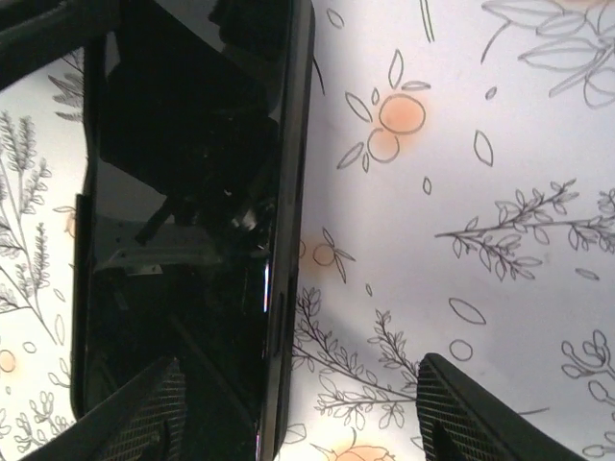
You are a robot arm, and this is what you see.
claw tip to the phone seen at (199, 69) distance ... 9.1 cm
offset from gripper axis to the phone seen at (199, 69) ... 3.2 cm left, then 6.3 cm up
